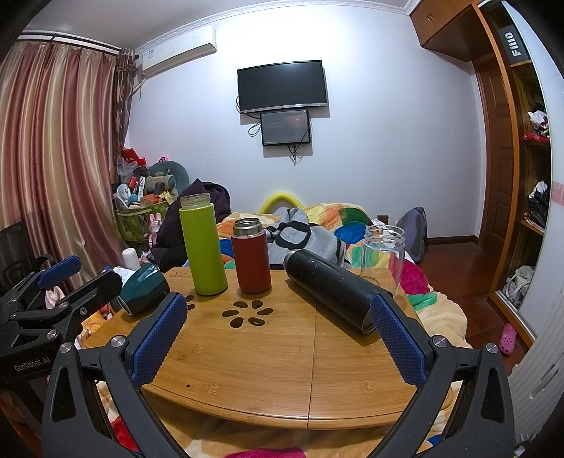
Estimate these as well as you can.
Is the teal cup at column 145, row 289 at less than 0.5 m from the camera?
Yes.
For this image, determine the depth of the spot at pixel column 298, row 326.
Approx. 0.289 m.
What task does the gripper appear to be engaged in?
Handling or arranging drinkware on a table
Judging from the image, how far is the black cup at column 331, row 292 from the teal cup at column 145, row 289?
Approx. 0.305 m.
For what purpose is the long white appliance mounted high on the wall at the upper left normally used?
It is normally used to cool or condition the air in a room.
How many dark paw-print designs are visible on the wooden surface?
Two paw prints
